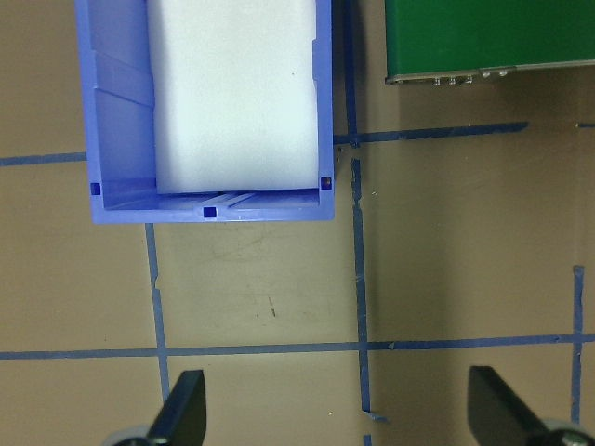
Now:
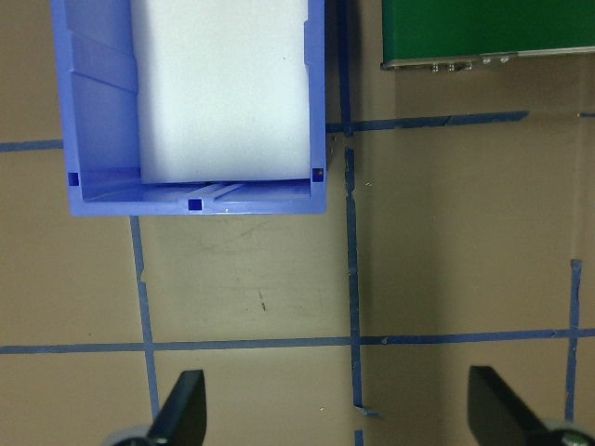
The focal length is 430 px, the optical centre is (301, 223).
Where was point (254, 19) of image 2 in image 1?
[264, 37]
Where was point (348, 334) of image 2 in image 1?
[355, 340]
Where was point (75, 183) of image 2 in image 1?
[97, 192]
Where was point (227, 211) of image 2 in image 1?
[240, 218]
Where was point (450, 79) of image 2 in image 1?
[451, 92]
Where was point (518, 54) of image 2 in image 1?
[516, 68]
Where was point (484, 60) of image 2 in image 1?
[484, 74]
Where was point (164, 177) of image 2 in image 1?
[178, 188]
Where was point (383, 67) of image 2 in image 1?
[387, 81]
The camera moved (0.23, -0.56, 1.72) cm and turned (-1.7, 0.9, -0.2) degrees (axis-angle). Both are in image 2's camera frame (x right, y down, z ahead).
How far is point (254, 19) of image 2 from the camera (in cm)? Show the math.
Same point in image 1: (264, 37)
Lens distortion: small
Corrected for the turn = (264, 37) rotated by (1.7, -0.9, 0.2) degrees = (257, 21)
Shift in x = 257 - 254 = 3 px, too small to triangulate
Estimated depth ≈ 41.3 cm
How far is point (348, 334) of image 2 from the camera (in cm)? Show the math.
Same point in image 1: (355, 340)
Lens distortion: small
Corrected for the turn = (355, 340) rotated by (1.7, -0.9, 0.2) degrees = (347, 326)
Shift in y = 326 - 334 = -8 px, too small to triangulate
Estimated depth ≈ 49.5 cm
